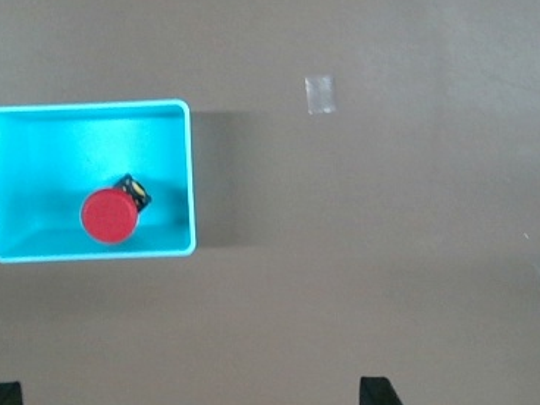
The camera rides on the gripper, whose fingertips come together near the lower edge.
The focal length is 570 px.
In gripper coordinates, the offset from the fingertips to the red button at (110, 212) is seven centimetres to the left, two centimetres up and twenty-two centimetres forward.
